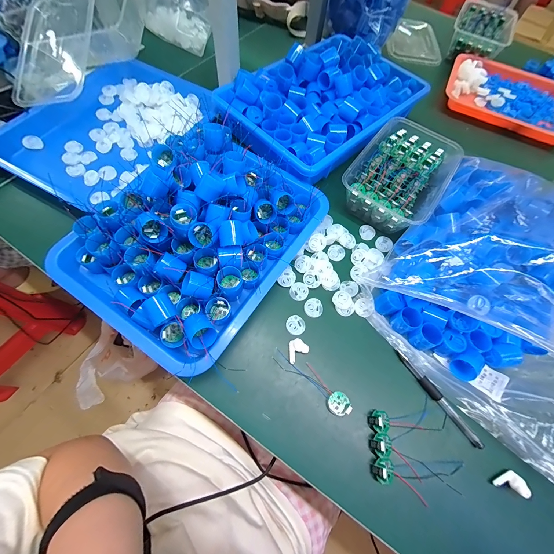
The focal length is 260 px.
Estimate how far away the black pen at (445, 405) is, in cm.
31.9
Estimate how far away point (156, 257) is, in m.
0.305
